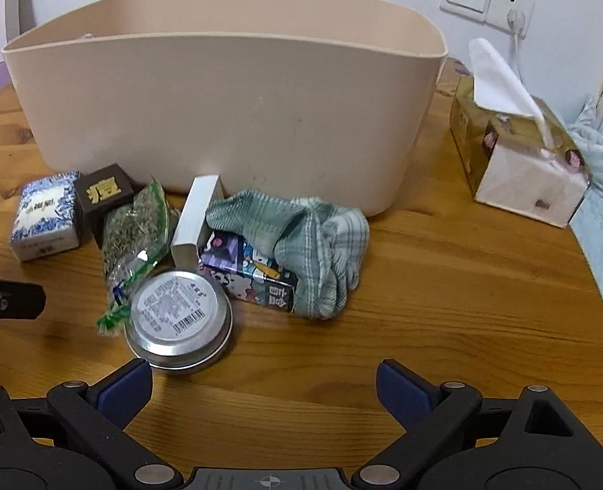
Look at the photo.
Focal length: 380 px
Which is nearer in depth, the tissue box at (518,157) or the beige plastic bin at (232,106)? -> The beige plastic bin.
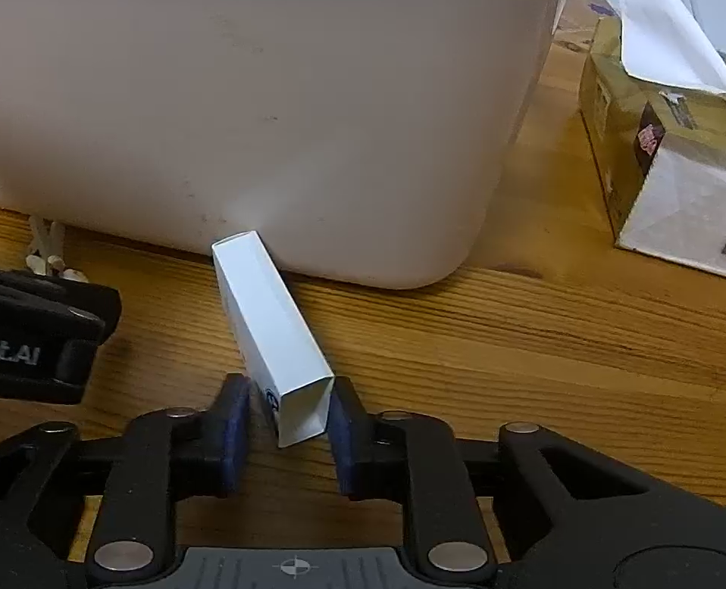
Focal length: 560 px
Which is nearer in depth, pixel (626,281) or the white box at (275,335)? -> The white box at (275,335).
